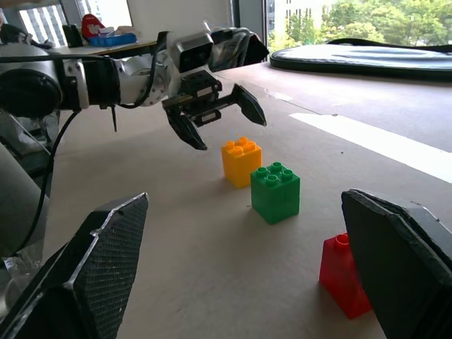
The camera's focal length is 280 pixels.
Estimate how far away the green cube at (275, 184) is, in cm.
24.7
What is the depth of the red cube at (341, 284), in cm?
15.9
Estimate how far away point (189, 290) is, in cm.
19.3
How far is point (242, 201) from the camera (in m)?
0.275
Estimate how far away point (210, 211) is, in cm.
26.7
